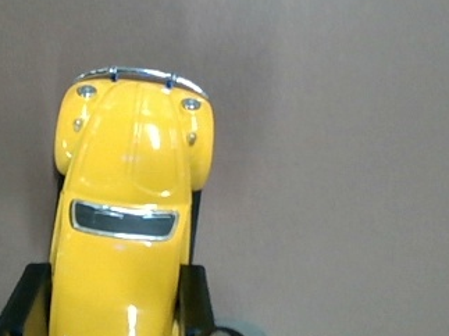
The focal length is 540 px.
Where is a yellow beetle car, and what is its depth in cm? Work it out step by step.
Position in the image: (136, 127)
Edges: (53, 238), (191, 250)
Span in pixels = sqrt((191 - 53)**2 + (250 - 238)**2) = 139 px
Actual span ~ 3.9 cm
Depth = focal length * actual span / span in pixels = 540 * 3.9 / 139 = 15.2 cm
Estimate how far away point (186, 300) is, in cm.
13.6
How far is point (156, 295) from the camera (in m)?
0.144
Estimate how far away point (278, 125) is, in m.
0.176
